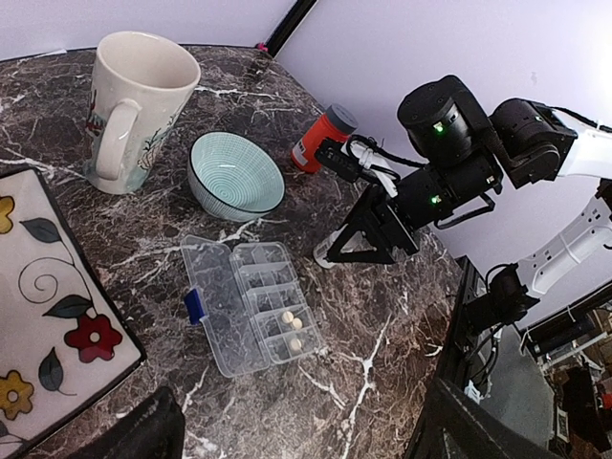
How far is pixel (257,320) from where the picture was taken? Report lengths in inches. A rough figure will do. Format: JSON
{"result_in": 12}
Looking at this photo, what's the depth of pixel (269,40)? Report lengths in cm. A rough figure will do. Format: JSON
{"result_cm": 75}
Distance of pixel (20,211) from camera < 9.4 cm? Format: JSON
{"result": false}
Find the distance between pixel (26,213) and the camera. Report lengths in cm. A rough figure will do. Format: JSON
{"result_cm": 21}
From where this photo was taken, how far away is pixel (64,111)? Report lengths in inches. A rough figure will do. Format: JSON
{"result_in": 12}
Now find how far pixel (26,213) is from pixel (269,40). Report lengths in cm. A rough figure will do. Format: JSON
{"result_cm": 74}
